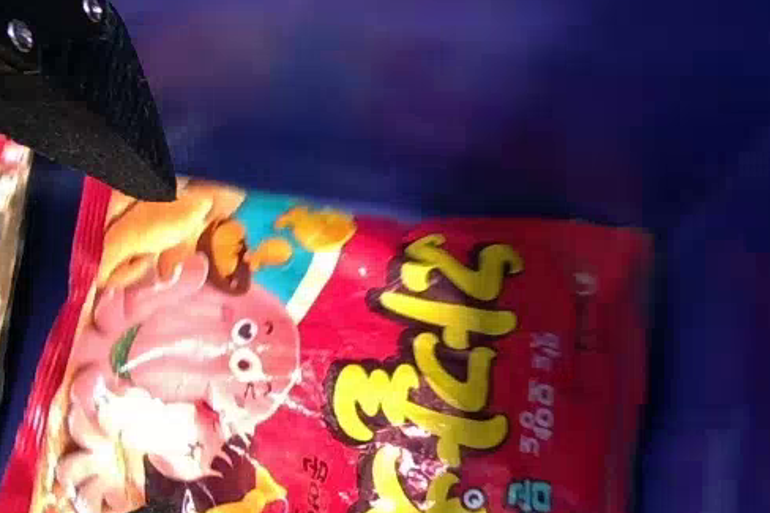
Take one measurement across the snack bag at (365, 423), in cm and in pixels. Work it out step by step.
Actual size ≈ 22.1 cm
Endpoints: (47, 354), (628, 481)
Size in pixels = √((628 - 47)² + (481 - 354)²) = 595 px
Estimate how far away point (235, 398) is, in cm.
20.6
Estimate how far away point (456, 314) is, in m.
0.22
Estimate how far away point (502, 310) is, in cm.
21.8
